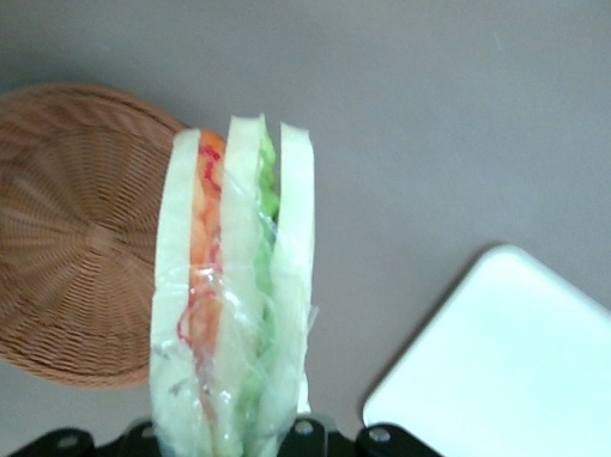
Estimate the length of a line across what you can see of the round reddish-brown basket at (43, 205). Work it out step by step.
Physical span ≈ 27.7 cm
Edges: (26, 369), (67, 84)
Span in pixels = sqrt((67 - 26)^2 + (369 - 84)^2) = 288 px
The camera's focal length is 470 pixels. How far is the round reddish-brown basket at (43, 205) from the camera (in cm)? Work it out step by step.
Distance from the camera = focal length * physical span / span in pixels = 470 * 27.7 / 288 = 45.2 cm
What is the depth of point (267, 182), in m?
0.148
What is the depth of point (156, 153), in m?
0.463
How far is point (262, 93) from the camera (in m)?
0.466
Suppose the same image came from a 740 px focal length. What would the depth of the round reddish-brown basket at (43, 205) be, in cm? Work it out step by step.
Distance from the camera = focal length * physical span / span in pixels = 740 * 27.7 / 288 = 71.2 cm
